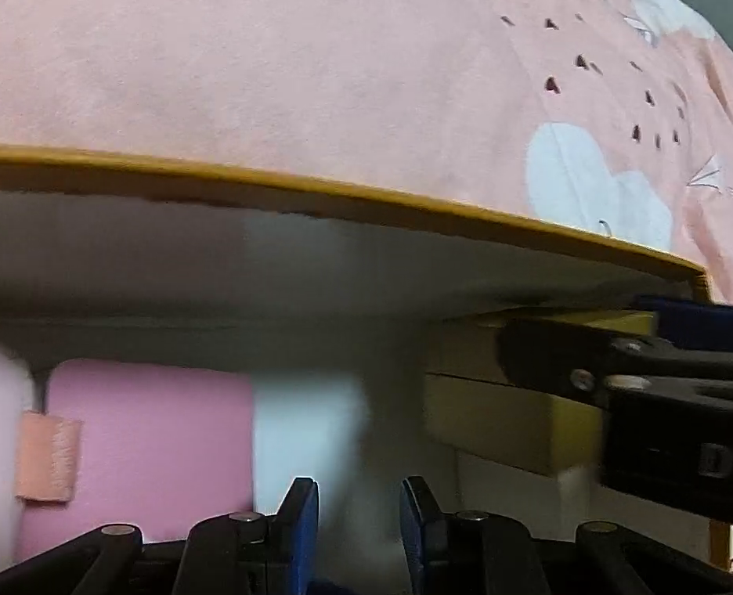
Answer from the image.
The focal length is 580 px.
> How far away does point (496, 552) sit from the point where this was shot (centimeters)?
About 8.6 cm from the camera.
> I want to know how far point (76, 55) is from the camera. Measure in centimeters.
Approximately 15.7 cm.
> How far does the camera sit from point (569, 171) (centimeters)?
Around 31.9 cm.
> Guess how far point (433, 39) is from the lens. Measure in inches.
Roughly 9.9 in.
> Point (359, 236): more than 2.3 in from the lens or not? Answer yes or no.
Yes.
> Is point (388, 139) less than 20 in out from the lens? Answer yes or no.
Yes.
